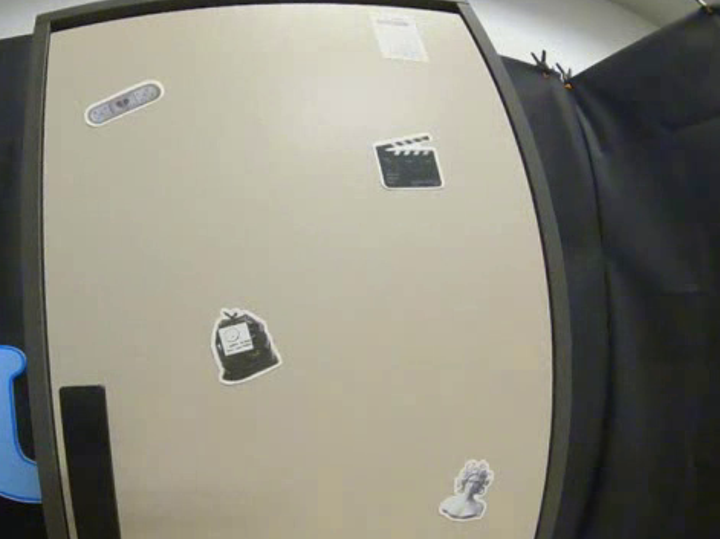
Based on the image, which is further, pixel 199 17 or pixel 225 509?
pixel 199 17

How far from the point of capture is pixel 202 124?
1.036 feet

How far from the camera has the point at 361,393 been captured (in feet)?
0.981

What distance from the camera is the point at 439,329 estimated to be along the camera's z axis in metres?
0.314

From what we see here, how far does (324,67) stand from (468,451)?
1.027ft

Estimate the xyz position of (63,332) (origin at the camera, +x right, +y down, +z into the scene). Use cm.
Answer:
(-18.3, 4.1, 27.0)

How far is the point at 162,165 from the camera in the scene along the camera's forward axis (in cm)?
30.5

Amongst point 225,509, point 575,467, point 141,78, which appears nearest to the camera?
point 225,509

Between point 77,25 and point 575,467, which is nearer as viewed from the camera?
point 77,25

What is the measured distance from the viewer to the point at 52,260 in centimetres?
27.8

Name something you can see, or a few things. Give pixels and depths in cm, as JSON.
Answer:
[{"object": "shut door", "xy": [294, 303], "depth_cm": 30.2}]

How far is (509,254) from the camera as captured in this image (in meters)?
0.330

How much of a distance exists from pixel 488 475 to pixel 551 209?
0.209 metres

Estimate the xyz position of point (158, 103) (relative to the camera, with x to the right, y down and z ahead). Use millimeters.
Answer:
(-129, -139, 315)

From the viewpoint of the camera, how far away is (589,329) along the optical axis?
1026 mm

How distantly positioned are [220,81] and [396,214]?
160mm

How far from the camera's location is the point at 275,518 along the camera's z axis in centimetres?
27.5

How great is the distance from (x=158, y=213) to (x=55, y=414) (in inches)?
6.47
